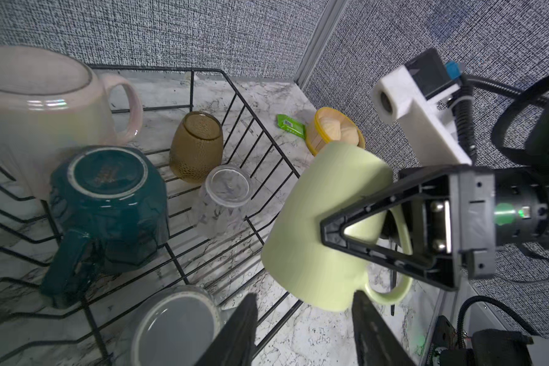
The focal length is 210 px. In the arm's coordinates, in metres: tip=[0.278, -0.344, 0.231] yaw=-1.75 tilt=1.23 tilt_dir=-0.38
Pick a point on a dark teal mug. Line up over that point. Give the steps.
Dark teal mug: pixel (108, 194)
Going straight down, the gripper lands at: (210, 344)
Error right in the image ≈ -0.117 m
Error up in the image ≈ 0.069 m
Image right, in the arm's axes = (cos(yaw), sin(yaw)) = (cos(-1.75), sin(-1.75)) = (-0.178, -0.984)
Image up, in the arm's axes = (-sin(yaw), cos(yaw)) = (0.984, -0.178)
Move = error right × image right + error up × image up = -0.117 × (-0.178, -0.984) + 0.069 × (0.984, -0.178) = (0.089, 0.103) m
New position = tip + move = (0.278, -0.344) + (0.089, 0.103) = (0.367, -0.241) m
Length of the move = √(0.089² + 0.103²) = 0.136 m
Lined up before moving (within 0.02 m)? 0.136 ≥ 0.02, so no
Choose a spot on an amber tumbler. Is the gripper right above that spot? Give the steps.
Amber tumbler: pixel (197, 144)
Going straight down, the gripper lands at: (210, 344)
Error right in the image ≈ -0.087 m
Error up in the image ≈ 0.187 m
Image right, in the arm's axes = (cos(yaw), sin(yaw)) = (cos(-1.75), sin(-1.75)) = (-0.178, -0.984)
Image up, in the arm's axes = (-sin(yaw), cos(yaw)) = (0.984, -0.178)
Move = error right × image right + error up × image up = -0.087 × (-0.178, -0.984) + 0.187 × (0.984, -0.178) = (0.199, 0.052) m
New position = tip + move = (0.278, -0.344) + (0.199, 0.052) = (0.477, -0.292) m
Length of the move = √(0.199² + 0.052²) = 0.206 m
Lined up (within 0.02 m)? 0.206 ≥ 0.02, so no
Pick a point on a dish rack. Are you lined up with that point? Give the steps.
Dish rack: pixel (252, 232)
Going straight down, the gripper lands at: (210, 344)
Error right in the image ≈ 0.026 m
Error up in the image ≈ 0.138 m
Image right, in the arm's axes = (cos(yaw), sin(yaw)) = (cos(-1.75), sin(-1.75)) = (-0.178, -0.984)
Image up, in the arm's axes = (-sin(yaw), cos(yaw)) = (0.984, -0.178)
Move = error right × image right + error up × image up = 0.026 × (-0.178, -0.984) + 0.138 × (0.984, -0.178) = (0.131, -0.050) m
New position = tip + move = (0.278, -0.344) + (0.131, -0.050) = (0.409, -0.394) m
Length of the move = √(0.131² + (-0.050)²) = 0.140 m
Lined up (within 0.02 m)? 0.140 ≥ 0.02, so no
